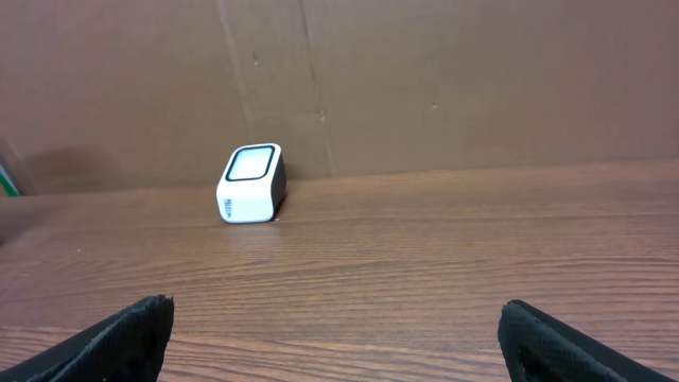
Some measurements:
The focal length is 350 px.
how far away is the spot at pixel 355,328 from the camera in this shot
A: 47.3 cm B: 32.1 cm
Answer:
B
I'd like the distance from the camera to the spot at pixel 141,236.
A: 55.3 cm B: 10.1 cm C: 17.7 cm D: 31.3 cm
Answer:
A
Is the spot at pixel 74,272 farther from the camera than the spot at pixel 523,335, or is it the other way around?
A: the spot at pixel 74,272 B: the spot at pixel 523,335
Answer:
A
What is the distance between the camera and the spot at pixel 63,275?
A: 79.8 cm B: 47.8 cm
Answer:
B
Does the spot at pixel 578,79 appear closer to the camera than the spot at pixel 597,334 in this picture?
A: Yes B: No
Answer:
B
